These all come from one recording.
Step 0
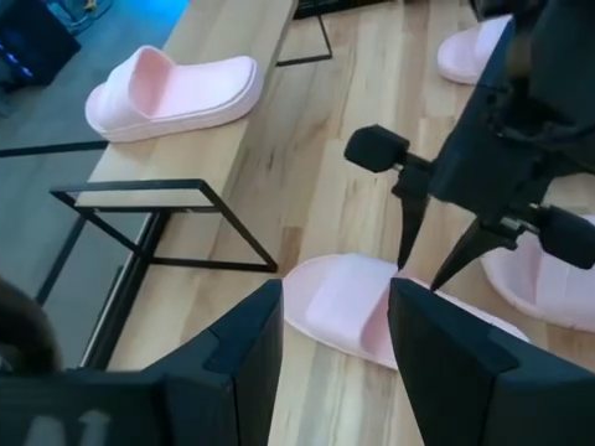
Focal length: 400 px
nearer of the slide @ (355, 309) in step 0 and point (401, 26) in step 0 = The slide @ (355, 309) in step 0
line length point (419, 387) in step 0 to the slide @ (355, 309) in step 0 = 295 mm
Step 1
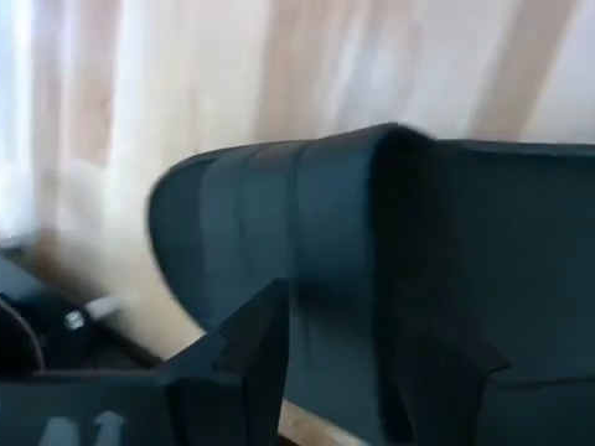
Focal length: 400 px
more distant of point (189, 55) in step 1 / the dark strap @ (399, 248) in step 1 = Point (189, 55) in step 1
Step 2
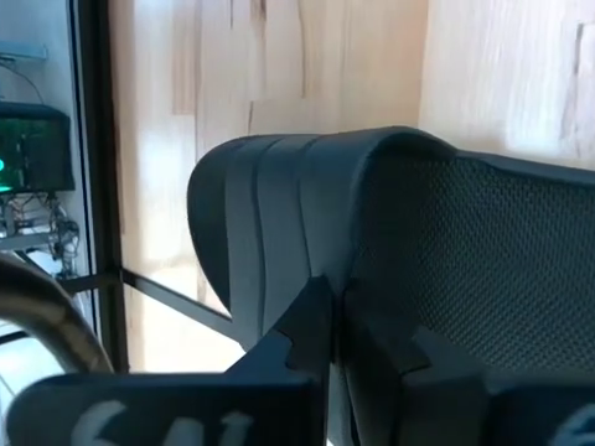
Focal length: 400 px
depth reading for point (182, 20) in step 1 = 185 mm
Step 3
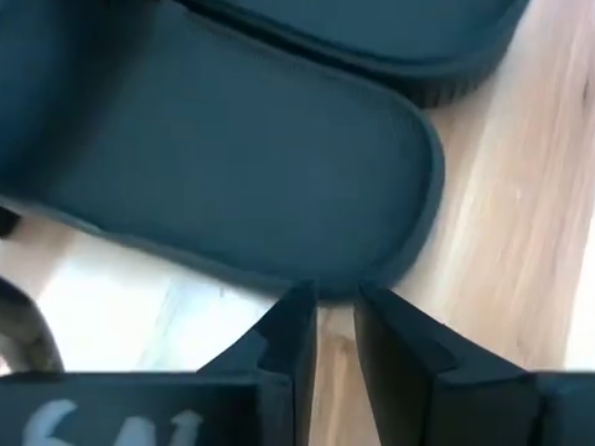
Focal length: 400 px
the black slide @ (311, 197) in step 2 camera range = 109 mm
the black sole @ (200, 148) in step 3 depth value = 132 mm
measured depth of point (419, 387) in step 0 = 84 mm
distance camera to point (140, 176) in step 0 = 448 mm
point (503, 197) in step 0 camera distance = 243 mm
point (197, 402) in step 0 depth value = 43 mm
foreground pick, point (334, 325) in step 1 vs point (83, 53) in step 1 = Point (334, 325) in step 1
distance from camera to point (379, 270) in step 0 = 399 mm
